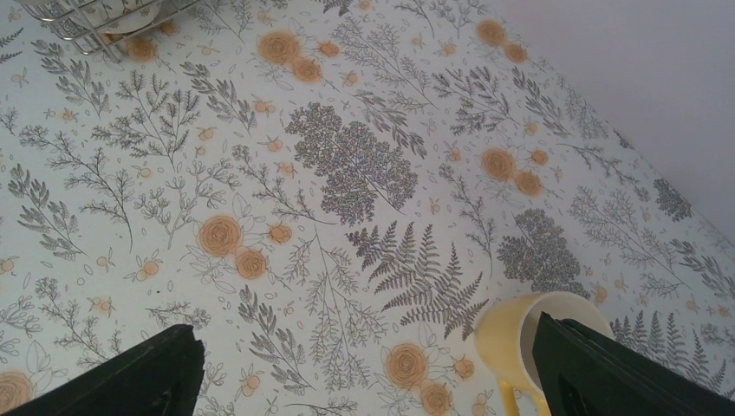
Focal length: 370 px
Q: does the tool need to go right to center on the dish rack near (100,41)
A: No.
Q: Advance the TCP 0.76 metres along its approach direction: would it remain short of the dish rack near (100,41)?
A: No.
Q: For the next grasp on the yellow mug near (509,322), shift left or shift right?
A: right
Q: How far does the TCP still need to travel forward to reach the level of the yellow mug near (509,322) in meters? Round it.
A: 0.16
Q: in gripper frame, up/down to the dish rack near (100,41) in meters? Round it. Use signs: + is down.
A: -0.07
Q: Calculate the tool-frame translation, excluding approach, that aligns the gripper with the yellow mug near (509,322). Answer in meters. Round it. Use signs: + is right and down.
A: (0.10, 0.13)
